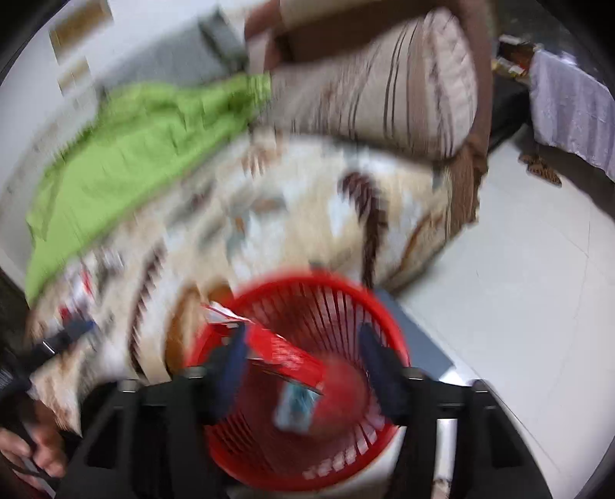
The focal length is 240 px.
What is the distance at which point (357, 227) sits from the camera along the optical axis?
0.957 feet

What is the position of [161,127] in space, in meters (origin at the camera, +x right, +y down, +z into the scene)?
(-0.485, -0.471, 0.595)

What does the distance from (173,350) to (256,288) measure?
141 millimetres

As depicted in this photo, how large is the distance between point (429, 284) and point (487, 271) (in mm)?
226

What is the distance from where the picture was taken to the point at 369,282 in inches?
13.67

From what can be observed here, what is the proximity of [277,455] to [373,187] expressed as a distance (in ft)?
1.38

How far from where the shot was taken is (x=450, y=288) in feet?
2.02

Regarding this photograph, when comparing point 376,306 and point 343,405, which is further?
point 343,405

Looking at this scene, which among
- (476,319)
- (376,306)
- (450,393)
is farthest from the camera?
(476,319)

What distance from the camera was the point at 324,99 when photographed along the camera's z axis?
0.41 metres

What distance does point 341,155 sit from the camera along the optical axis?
373 millimetres

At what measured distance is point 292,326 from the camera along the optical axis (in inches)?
12.06

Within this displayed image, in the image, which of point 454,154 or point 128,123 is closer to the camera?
point 454,154

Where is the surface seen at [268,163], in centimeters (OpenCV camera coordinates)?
(-7.0, -20.5, 44.0)

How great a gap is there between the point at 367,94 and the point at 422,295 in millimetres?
553

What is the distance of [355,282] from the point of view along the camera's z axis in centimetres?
32.7

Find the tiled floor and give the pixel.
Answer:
(519, 269)

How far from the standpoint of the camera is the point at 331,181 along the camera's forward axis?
33.6cm
